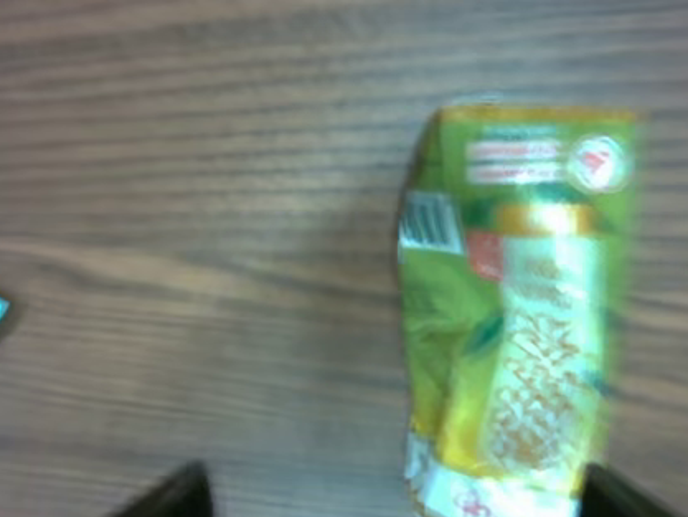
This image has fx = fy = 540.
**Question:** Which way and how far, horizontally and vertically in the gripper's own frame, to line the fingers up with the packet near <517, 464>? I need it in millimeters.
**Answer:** It's 31 mm right and 22 mm down.

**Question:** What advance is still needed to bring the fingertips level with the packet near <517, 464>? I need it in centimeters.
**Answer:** 3.1 cm forward.

